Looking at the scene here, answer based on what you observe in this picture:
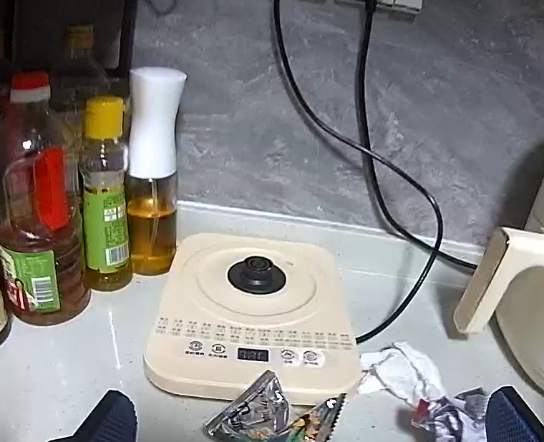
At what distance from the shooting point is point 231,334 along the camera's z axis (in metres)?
0.35

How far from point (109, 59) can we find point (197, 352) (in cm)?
30.7

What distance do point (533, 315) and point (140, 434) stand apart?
36.3 centimetres

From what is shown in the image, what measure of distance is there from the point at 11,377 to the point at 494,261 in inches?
16.89

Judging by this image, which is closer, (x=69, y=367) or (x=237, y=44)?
(x=69, y=367)

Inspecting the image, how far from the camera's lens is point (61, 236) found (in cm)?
34.3

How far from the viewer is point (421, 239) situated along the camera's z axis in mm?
506

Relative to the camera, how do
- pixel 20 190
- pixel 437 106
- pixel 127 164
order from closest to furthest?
1. pixel 20 190
2. pixel 127 164
3. pixel 437 106

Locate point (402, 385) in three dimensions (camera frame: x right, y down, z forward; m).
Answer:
(0.107, 0.135, 0.333)

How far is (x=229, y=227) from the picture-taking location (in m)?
0.50

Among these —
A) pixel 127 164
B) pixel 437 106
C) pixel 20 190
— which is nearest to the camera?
pixel 20 190

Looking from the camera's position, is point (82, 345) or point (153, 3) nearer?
point (82, 345)

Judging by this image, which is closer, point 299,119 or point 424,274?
point 424,274

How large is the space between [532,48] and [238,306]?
41.6 centimetres

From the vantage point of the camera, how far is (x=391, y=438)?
0.966ft

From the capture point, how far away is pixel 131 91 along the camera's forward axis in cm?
38.6

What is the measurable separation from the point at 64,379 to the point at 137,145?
220mm

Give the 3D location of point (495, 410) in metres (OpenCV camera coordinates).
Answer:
(0.057, 0.048, 0.094)

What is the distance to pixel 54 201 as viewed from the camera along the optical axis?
1.071 feet

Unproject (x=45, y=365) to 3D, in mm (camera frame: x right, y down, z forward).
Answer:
(-190, 113, 316)

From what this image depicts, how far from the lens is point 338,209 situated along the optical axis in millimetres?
501

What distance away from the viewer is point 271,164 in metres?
0.48

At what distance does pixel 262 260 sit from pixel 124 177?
0.510 ft
